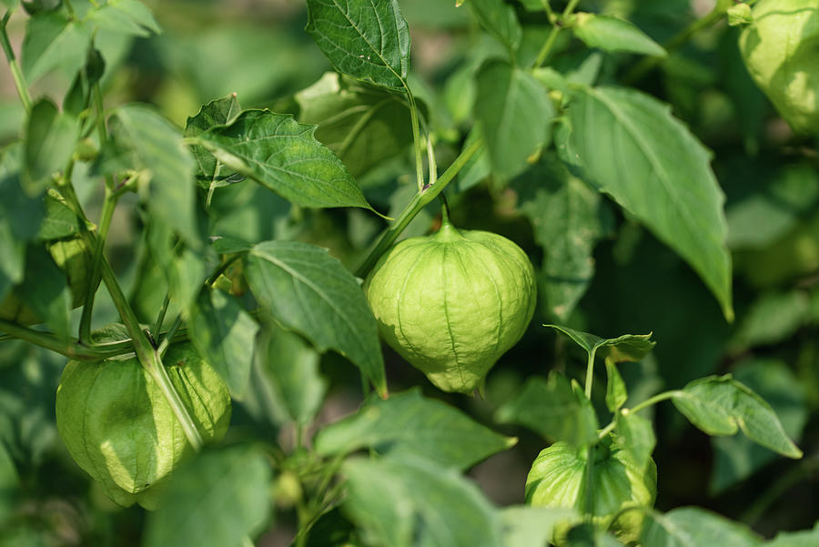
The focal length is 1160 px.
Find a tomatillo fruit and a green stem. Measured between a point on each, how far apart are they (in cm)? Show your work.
Tomatillo fruit: at (453, 302), depth: about 32.8 cm
Green stem: at (96, 264), depth: about 30.2 cm
Difference in the image plane: about 9.5 cm
Depth difference = 32.8 - 30.2 = 2.6 cm
Distance = sqrt(difference in the image plane^2 + depth difference^2) = sqrt(9.5^2 + 2.6^2) = 9.8 cm
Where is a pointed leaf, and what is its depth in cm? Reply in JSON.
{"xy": [655, 177], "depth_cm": 28.0}
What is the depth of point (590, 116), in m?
0.290
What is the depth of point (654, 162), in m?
0.282
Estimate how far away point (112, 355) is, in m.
0.319
